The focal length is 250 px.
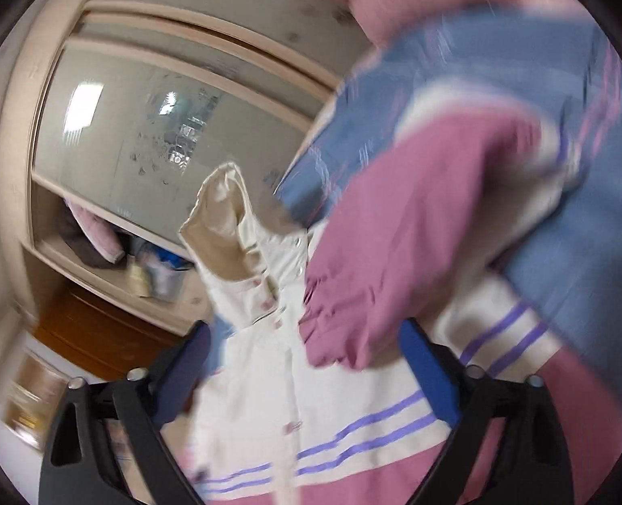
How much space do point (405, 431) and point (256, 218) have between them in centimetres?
35.3

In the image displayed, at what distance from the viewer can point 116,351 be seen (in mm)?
1543

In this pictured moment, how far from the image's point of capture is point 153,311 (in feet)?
4.30

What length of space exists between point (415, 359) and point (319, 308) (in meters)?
0.10

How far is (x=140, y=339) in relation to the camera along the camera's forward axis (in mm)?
1820

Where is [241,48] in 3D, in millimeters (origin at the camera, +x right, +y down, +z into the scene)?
(-264, -797, 694)

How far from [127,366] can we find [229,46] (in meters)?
2.32

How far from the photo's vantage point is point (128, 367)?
1512mm

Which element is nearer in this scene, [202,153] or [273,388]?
[273,388]

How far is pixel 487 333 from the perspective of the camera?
10.7cm

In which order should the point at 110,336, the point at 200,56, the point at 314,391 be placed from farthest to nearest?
the point at 110,336 → the point at 200,56 → the point at 314,391

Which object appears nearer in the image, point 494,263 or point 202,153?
point 494,263

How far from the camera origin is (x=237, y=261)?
1.763 feet

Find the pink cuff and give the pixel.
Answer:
[391, 273]

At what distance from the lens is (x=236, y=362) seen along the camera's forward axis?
1.388ft

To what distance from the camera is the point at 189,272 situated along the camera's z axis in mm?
1239

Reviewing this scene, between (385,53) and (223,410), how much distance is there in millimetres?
881

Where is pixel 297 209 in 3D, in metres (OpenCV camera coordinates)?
(-0.031, -0.100, 0.575)
